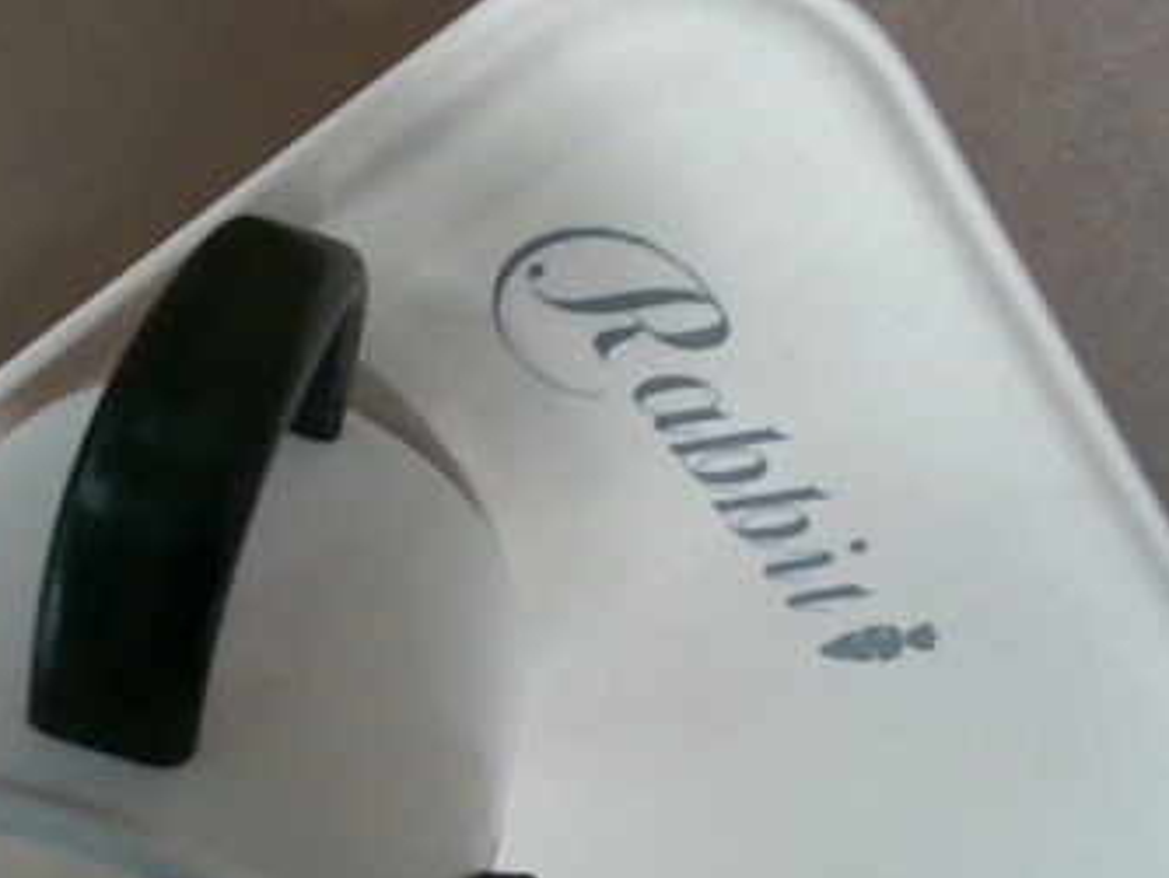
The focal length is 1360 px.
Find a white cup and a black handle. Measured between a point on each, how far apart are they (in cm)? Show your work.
White cup: at (369, 620), depth ≈ 15.4 cm
Black handle: at (246, 351), depth ≈ 12.3 cm
Gap in the image plane ≈ 2.8 cm
Depth gap = 15.4 - 12.3 = 3.1 cm
Distance = √(gap in the image plane² + depth gap²) = √(2.8² + 3.1²) = 4.2 cm
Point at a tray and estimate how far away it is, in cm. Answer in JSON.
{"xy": [915, 788], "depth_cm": 22.4}
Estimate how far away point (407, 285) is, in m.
0.18
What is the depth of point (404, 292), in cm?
18.5
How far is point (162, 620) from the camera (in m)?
0.12
